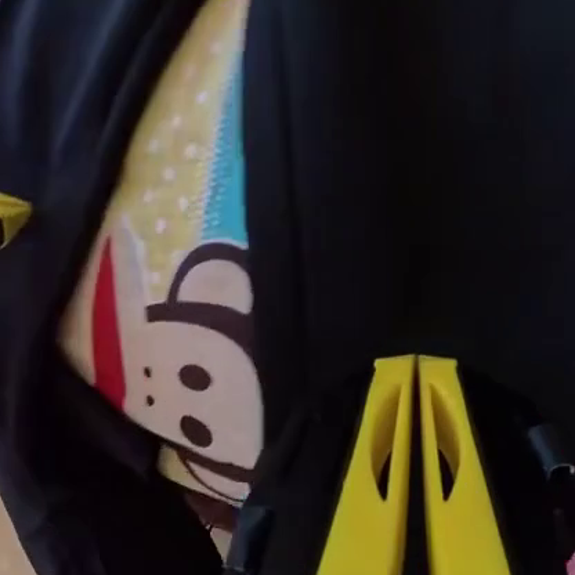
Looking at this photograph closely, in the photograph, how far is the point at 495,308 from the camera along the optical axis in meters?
0.17

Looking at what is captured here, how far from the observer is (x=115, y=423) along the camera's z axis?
28.0cm

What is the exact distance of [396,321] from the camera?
18.2 cm

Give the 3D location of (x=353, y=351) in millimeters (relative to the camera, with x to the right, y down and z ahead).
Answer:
(32, 31, 188)

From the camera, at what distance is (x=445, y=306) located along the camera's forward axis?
175 millimetres

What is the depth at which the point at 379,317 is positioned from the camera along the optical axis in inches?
7.23

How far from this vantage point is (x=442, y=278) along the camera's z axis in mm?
175

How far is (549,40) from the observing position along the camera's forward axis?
142mm

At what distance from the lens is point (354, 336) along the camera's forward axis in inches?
7.39

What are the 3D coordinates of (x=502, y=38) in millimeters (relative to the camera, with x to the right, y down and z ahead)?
(90, -126, 150)

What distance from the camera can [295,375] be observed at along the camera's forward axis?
20.5cm
